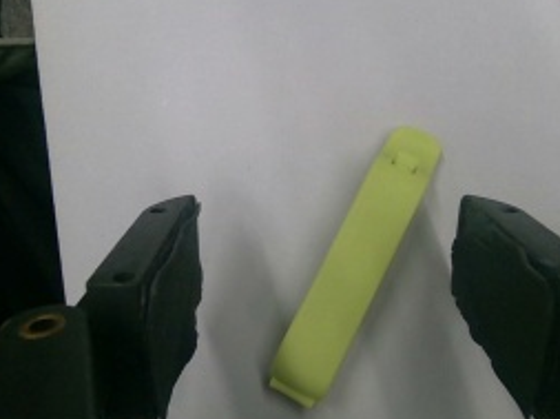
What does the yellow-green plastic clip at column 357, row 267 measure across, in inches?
0.5 inches
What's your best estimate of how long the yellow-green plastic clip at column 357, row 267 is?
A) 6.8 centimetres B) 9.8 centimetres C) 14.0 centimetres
A) 6.8 centimetres
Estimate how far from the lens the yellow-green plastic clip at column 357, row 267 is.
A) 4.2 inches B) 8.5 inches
A) 4.2 inches
